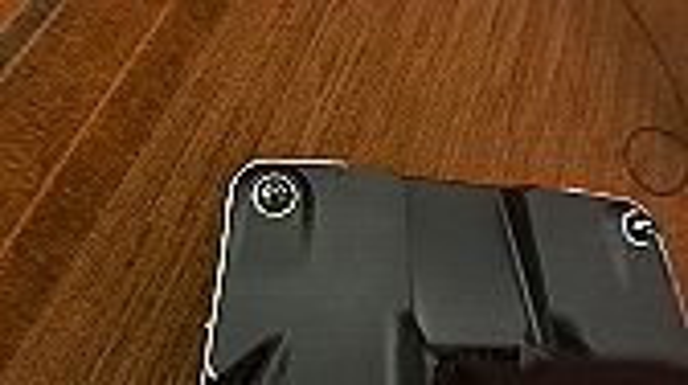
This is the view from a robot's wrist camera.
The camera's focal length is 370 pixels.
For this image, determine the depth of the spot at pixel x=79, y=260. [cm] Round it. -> About 64 cm.
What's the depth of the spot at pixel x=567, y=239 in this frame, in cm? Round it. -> Approximately 52 cm.
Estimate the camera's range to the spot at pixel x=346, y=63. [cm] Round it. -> Close to 86 cm.
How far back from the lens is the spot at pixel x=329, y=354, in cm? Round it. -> The spot at pixel x=329, y=354 sits about 40 cm away.
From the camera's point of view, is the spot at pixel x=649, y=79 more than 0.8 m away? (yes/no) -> Yes.
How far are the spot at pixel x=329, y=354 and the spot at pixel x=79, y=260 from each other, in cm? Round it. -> It comes to 51 cm.
